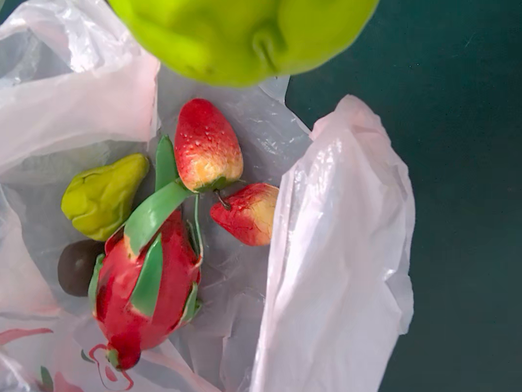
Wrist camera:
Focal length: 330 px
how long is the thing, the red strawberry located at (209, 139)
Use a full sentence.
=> The maximum extent of the red strawberry located at (209, 139) is roughly 75 mm.
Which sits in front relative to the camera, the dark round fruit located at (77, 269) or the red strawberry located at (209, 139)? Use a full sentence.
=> In the depth comparison of the dark round fruit located at (77, 269) and the red strawberry located at (209, 139), the closer one is the red strawberry.
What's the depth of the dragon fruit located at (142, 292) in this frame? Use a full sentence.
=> The camera depth at the dragon fruit located at (142, 292) is 267 mm.
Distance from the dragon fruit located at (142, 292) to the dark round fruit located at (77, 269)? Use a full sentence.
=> The Euclidean distance from the dark round fruit located at (77, 269) to the dragon fruit located at (142, 292) measures 117 mm.
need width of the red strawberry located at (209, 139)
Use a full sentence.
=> Measured across, the red strawberry located at (209, 139) comes to 52 mm.
